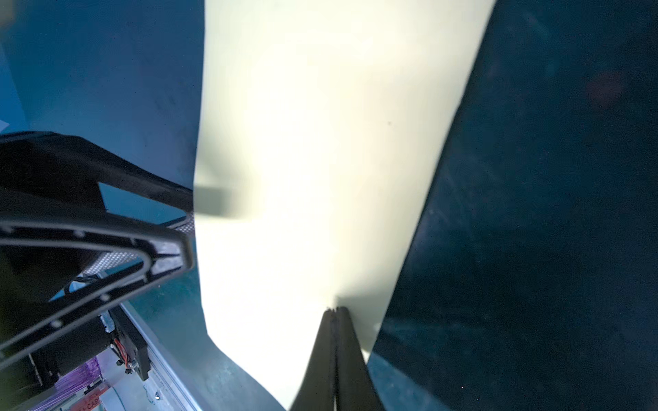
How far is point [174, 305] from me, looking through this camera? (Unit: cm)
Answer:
19.6
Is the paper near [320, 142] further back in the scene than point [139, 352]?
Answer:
no
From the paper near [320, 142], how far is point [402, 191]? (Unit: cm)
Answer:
2.8
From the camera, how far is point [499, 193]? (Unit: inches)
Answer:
2.2
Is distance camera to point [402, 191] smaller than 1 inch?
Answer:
no
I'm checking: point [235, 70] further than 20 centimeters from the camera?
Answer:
no
